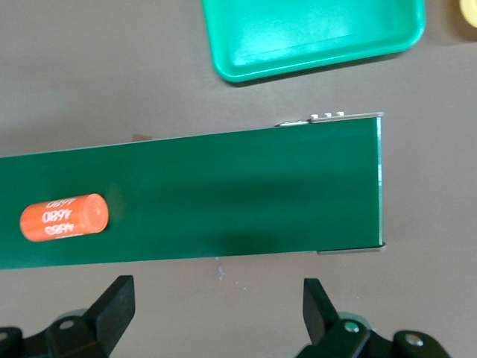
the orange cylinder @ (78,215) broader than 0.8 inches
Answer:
Yes
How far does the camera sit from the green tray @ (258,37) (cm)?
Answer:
From the lens, the green tray @ (258,37) is about 37 centimetres away.
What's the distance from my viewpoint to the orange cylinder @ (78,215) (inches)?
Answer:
The depth of the orange cylinder @ (78,215) is 13 inches.
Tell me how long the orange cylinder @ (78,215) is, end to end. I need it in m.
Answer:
Judging from the image, the orange cylinder @ (78,215) is about 0.10 metres long.
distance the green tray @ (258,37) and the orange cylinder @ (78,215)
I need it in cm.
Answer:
The real-world distance between the green tray @ (258,37) and the orange cylinder @ (78,215) is approximately 31 centimetres.
